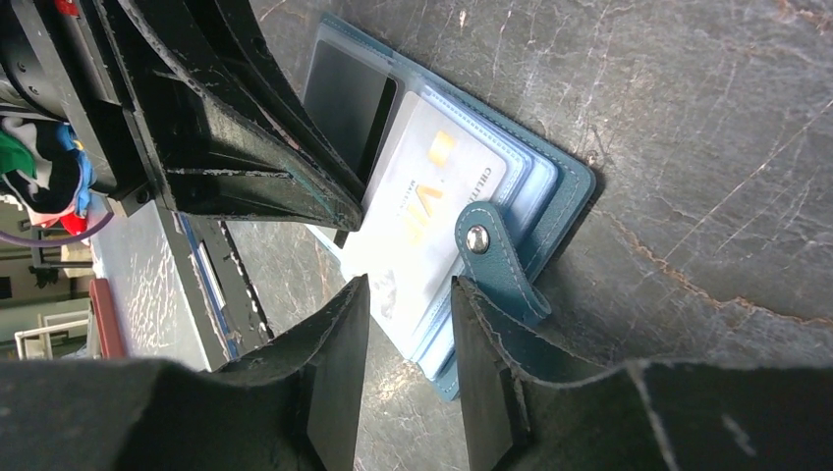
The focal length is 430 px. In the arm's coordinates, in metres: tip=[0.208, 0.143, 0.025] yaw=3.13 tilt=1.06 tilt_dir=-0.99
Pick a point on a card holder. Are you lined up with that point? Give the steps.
Card holder: at (504, 272)
Spot straight below the gripper: (433, 280)
Error right in the picture ~ 0.033 m
Error up in the picture ~ 0.007 m
Picture right, in the arm's axes = (cos(yaw), sin(yaw)) = (cos(3.13), sin(3.13)) = (-1.000, 0.012)
Picture up, in the arm's axes = (-sin(yaw), cos(yaw)) = (-0.012, -1.000)
Move = error right * picture right + error up * picture up = 0.033 * (-1.000, 0.012) + 0.007 * (-0.012, -1.000) = (-0.033, -0.007) m
Goal = tip + move = (0.208, 0.143) + (-0.033, -0.007) = (0.175, 0.136) m
Distance to move = sqrt((-0.033)**2 + (-0.007)**2) = 0.034 m
Lined up (within 0.02 m)? 0.034 >= 0.02, so no
